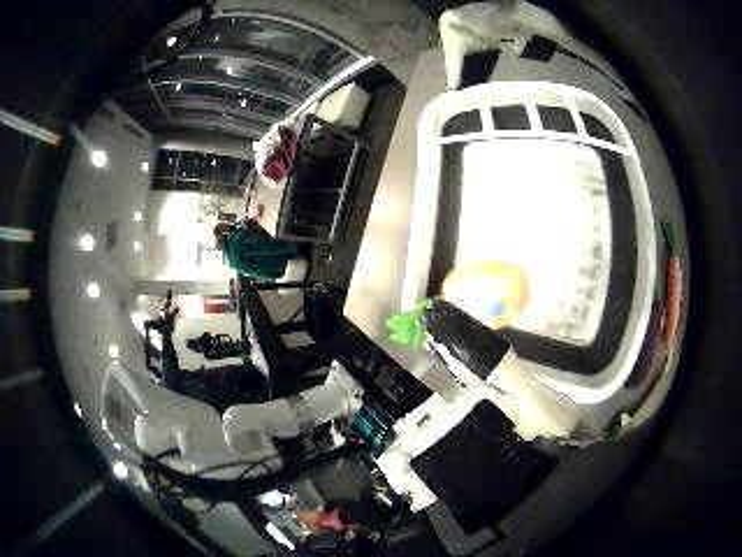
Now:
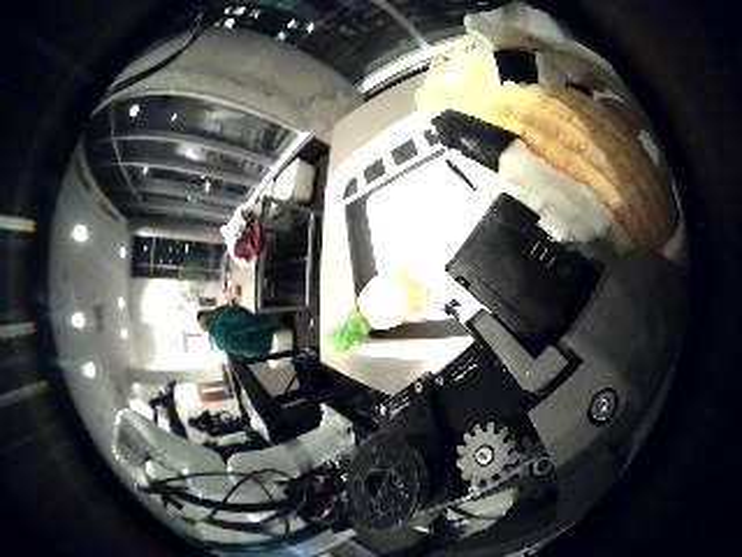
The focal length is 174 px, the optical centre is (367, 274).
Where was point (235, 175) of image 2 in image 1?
[276, 92]
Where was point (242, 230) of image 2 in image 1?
[276, 148]
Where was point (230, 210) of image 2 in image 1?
[266, 126]
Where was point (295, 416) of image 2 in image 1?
[299, 360]
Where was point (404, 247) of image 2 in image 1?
[502, 225]
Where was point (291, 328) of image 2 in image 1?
[306, 258]
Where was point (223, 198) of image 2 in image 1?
[259, 115]
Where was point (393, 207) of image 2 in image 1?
[499, 169]
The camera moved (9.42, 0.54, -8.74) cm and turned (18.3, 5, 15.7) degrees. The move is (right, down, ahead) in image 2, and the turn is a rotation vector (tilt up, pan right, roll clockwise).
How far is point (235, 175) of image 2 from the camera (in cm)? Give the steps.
In image 1: (276, 92)
Lens distortion: too large to triangulate
Estimated depth ≈ 270.0 cm
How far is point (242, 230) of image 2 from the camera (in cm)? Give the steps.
In image 1: (276, 148)
Lens distortion: too large to triangulate
Estimated depth ≈ 124.4 cm
